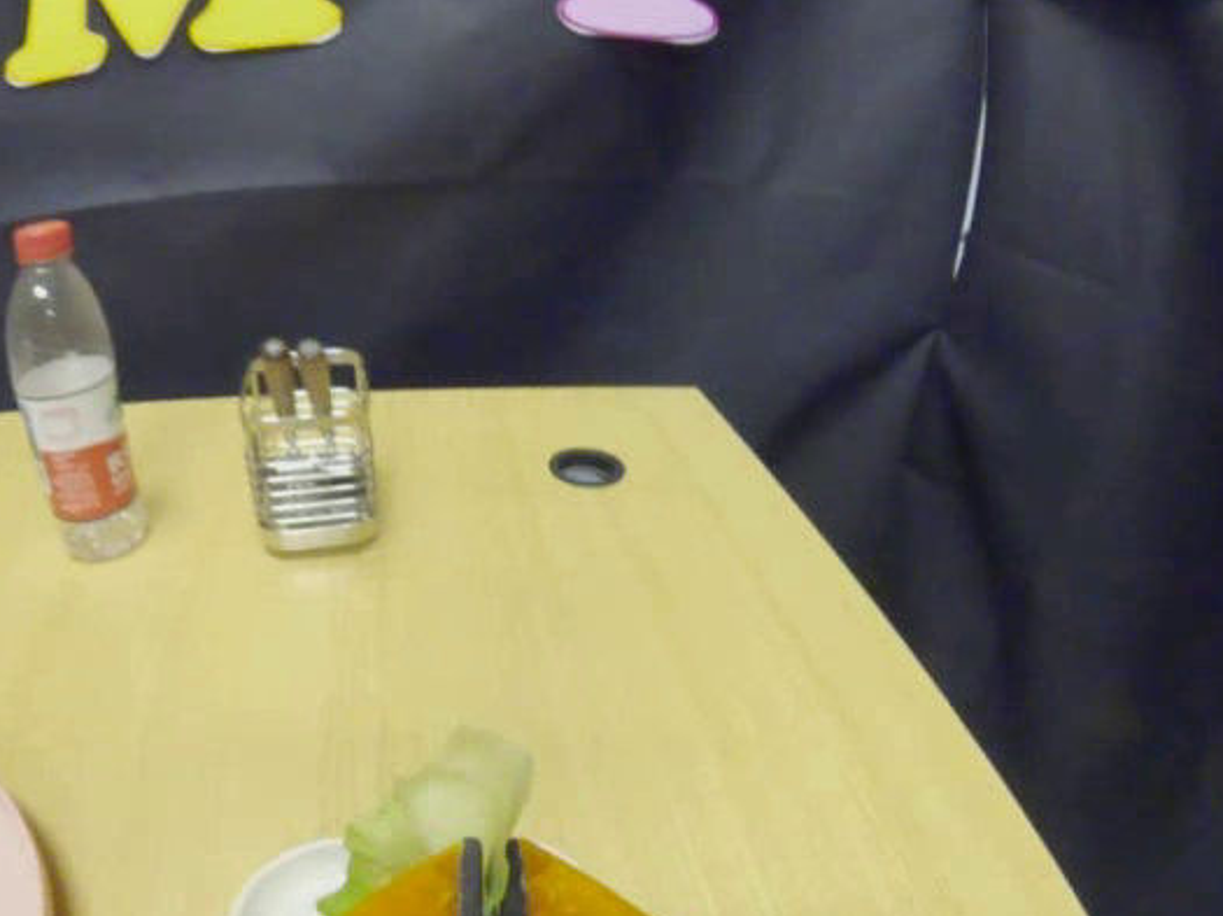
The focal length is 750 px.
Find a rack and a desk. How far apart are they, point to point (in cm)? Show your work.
Rack: pixel (310, 455), depth: about 42.3 cm
Desk: pixel (644, 688), depth: about 36.0 cm
Difference across the image: about 22.9 cm
Depth difference = 42.3 - 36.0 = 6.3 cm
Total distance = sqrt(difference across the image^2 + depth difference^2) = sqrt(22.9^2 + 6.3^2) = 23.8 cm
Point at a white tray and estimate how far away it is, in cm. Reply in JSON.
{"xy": [283, 910], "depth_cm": 23.6}
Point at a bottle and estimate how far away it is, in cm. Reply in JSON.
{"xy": [73, 409], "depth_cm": 36.6}
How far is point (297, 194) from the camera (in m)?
0.65
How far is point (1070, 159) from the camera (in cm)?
49.0
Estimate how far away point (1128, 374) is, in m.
0.49
